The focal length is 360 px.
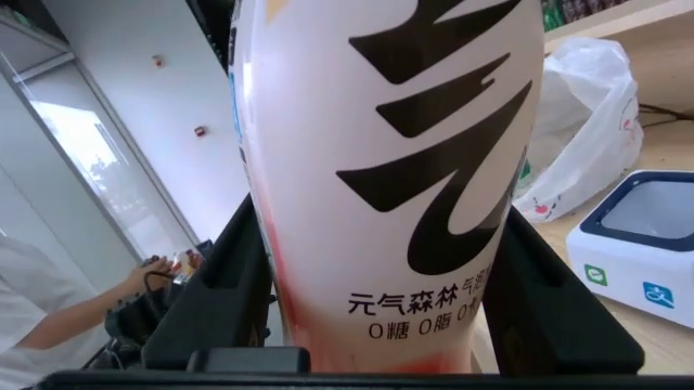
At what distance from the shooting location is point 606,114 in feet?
1.303

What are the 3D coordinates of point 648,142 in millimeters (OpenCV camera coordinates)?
(431, -76, 501)

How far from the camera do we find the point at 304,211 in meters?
0.066

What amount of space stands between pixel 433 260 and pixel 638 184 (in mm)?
349

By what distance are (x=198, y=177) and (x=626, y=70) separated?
3666 millimetres

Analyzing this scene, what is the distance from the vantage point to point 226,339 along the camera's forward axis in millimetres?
68

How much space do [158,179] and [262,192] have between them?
3.911 meters

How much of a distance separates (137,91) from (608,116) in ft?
12.714

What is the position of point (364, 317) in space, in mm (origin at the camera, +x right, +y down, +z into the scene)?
(4, 27, 77)

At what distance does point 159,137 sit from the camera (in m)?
3.472

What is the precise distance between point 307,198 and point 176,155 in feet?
12.733

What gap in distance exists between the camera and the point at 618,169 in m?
0.432

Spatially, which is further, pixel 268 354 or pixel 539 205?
pixel 539 205

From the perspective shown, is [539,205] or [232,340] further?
[539,205]

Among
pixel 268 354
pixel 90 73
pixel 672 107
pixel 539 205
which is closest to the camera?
pixel 268 354

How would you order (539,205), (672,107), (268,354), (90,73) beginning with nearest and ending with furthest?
(268,354), (539,205), (672,107), (90,73)

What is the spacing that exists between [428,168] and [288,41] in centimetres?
3.0

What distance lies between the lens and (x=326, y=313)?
0.255 feet

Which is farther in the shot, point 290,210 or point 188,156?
point 188,156

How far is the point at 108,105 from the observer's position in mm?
3338

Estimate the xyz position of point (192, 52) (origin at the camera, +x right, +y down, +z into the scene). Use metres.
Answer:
(-1.453, -1.348, 3.313)

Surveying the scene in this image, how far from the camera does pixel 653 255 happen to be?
25.0cm

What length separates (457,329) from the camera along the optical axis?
85mm
